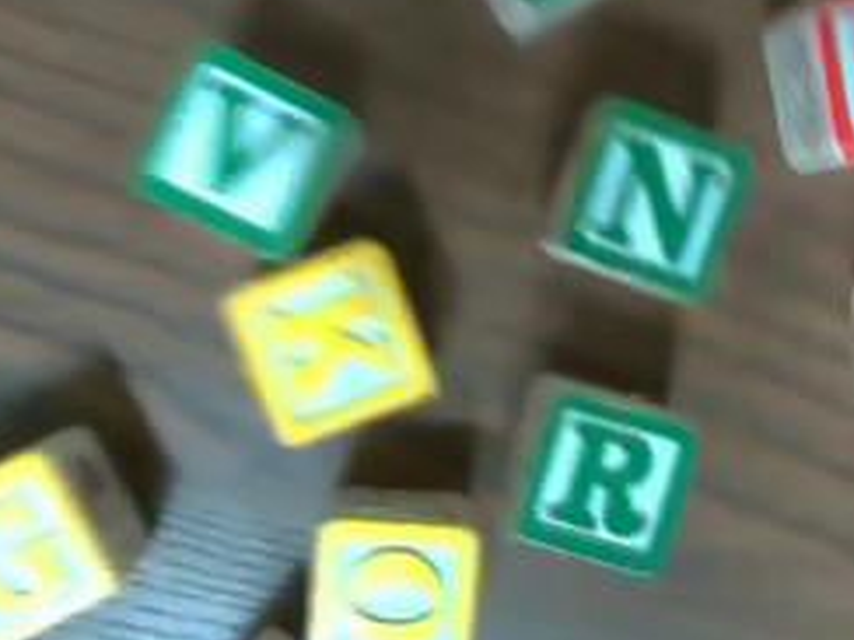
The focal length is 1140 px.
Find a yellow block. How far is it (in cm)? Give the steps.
Pixel: (397, 568)
Opposite edges: (314, 593), (474, 604)
Span in pixels = sqrt((474 - 314)^2 + (604 - 593)^2) = 160 px
True span ≈ 3.0 cm
Distance = focal length * true span / span in pixels = 1140 * 3.0 / 160 = 21.4 cm
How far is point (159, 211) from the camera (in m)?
0.23
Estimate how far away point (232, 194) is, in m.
0.20
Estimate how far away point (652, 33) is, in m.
0.24
